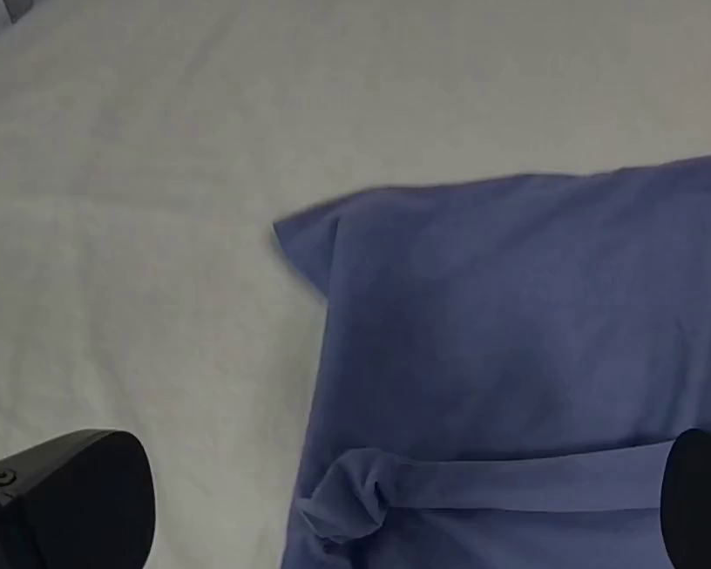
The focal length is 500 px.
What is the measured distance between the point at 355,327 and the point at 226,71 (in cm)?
35.4

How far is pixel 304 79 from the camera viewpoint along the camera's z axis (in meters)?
0.470

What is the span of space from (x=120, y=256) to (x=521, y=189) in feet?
1.008

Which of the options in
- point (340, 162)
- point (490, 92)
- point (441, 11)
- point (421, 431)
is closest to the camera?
point (421, 431)

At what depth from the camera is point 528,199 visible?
0.343 metres

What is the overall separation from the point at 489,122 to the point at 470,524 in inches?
12.68

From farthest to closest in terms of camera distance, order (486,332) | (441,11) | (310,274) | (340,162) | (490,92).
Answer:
(441,11), (490,92), (340,162), (310,274), (486,332)

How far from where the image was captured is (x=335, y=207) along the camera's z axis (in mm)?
344

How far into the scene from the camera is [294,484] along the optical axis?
0.835ft

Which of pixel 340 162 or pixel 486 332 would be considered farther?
pixel 340 162

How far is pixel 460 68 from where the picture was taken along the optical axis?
460mm

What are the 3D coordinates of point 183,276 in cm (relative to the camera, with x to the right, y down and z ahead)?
(-12.1, -0.3, 33.8)

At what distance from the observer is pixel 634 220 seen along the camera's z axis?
1.054 ft

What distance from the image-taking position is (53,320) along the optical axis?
32.5 cm

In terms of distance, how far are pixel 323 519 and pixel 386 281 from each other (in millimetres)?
150

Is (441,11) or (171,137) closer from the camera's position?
(171,137)

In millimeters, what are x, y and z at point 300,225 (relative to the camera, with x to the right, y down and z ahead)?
(-39, -41, 345)

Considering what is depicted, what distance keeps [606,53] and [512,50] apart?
112mm

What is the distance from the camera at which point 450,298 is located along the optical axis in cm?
30.7

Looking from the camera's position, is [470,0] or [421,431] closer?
[421,431]

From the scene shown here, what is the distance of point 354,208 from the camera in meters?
0.337

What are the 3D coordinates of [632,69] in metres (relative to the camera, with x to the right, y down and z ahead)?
(0.298, -0.225, 0.440)

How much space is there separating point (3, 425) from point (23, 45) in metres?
0.670
